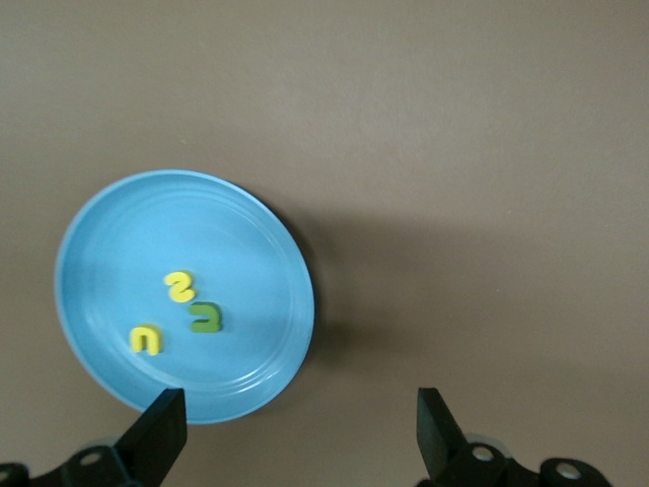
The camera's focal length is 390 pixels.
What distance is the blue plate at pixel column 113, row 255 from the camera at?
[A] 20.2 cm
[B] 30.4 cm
[B] 30.4 cm
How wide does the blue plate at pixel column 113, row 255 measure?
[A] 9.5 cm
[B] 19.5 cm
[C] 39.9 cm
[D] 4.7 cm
[B] 19.5 cm
